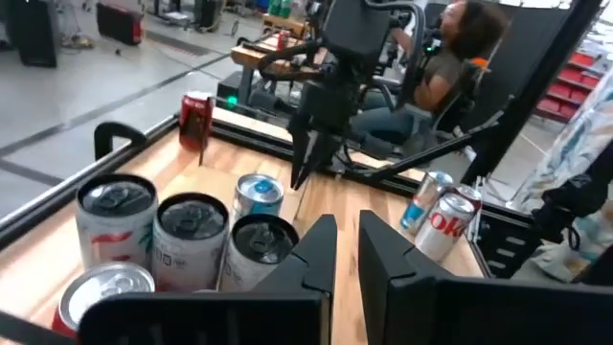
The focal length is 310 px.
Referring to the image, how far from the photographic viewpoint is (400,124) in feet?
6.352

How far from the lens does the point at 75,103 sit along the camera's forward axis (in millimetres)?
2352

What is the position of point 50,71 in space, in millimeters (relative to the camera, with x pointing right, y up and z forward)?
(-2274, 913, 2704)

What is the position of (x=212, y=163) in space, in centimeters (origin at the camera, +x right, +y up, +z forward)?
(-20.9, 2.5, 67.4)

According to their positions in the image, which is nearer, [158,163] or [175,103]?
[158,163]

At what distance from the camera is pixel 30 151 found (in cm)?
180.6

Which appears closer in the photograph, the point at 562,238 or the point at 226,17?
the point at 562,238

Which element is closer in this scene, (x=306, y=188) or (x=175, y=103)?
(x=306, y=188)

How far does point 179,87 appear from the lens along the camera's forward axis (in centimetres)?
302.6

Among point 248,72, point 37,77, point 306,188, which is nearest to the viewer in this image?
point 306,188

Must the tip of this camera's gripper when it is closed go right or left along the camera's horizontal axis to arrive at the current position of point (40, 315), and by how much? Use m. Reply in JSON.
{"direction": "left", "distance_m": 0.047}

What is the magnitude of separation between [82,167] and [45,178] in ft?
0.631

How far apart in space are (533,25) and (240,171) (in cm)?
367.9

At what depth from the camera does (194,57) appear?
3946mm

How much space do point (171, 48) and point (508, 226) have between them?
4.429 m

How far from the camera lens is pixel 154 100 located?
266.6 centimetres

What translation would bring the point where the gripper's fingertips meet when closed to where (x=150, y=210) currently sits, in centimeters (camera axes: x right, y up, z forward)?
(-13.2, -0.8, 13.0)

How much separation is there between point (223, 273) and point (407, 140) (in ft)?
6.240

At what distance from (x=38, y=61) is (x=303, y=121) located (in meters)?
3.555

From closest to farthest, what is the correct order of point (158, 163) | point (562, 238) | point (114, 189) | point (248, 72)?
point (114, 189) → point (158, 163) → point (562, 238) → point (248, 72)

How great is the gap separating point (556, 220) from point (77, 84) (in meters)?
3.281

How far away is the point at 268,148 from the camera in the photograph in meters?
0.775

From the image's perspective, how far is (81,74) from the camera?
2.798 metres

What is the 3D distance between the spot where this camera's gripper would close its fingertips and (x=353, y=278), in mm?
426

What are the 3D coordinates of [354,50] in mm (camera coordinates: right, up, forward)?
(45, 121, 300)

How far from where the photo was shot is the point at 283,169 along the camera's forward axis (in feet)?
2.418

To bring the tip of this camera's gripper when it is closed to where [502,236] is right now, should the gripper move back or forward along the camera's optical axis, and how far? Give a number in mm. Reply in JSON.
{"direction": "back", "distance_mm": 26}
